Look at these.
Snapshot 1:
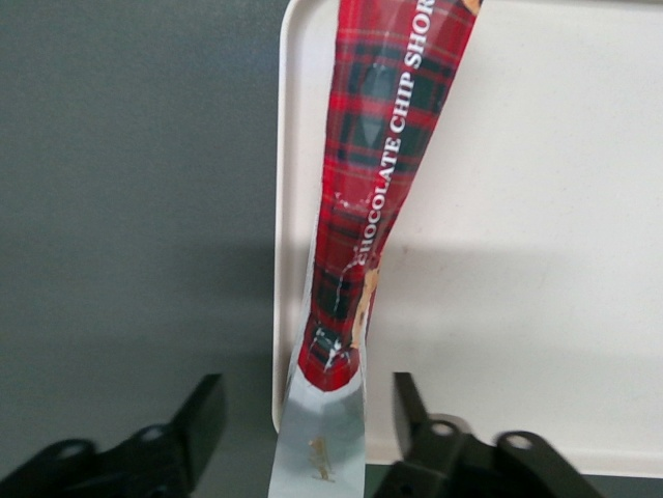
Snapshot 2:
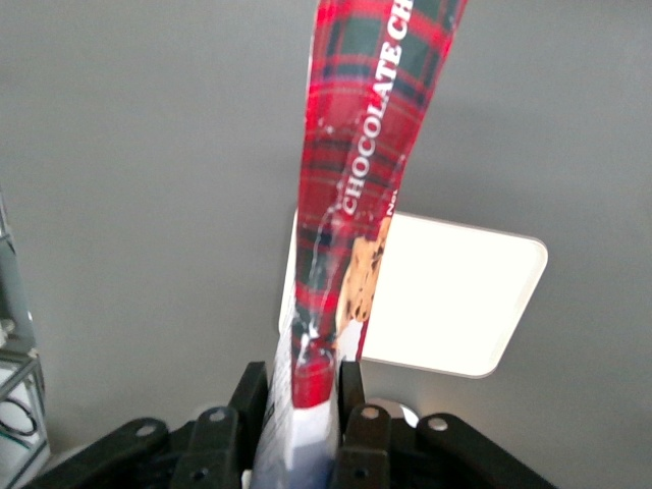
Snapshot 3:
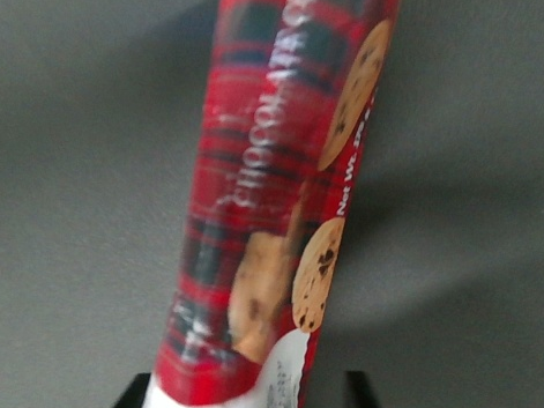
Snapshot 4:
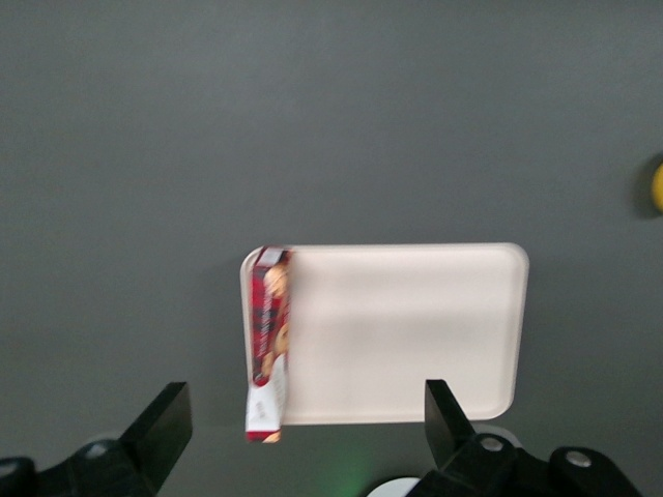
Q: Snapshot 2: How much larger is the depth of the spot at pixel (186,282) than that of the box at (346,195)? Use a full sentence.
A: The depth gap between the box at (346,195) and the farther spot at pixel (186,282) is 47.3 cm.
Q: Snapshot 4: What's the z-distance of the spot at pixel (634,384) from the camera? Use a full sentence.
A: The distance between the lens and the spot at pixel (634,384) is 54.0 cm.
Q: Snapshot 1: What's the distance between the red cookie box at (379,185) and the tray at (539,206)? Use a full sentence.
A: The 3D distance between the red cookie box at (379,185) and the tray at (539,206) comes to 13.6 cm.
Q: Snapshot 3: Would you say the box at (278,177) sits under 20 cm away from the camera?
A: Yes
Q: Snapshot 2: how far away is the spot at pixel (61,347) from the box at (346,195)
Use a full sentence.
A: The distance separating the box at (346,195) and the spot at pixel (61,347) is roughly 70.6 cm.
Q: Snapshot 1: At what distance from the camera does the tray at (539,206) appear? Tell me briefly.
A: The depth of the tray at (539,206) is 21.1 cm.
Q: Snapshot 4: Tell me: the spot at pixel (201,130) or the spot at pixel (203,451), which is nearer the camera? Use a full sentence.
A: Between the spot at pixel (201,130) and the spot at pixel (203,451), the lens is nearest to the spot at pixel (201,130).
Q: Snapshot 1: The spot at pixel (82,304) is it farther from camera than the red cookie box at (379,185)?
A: Yes
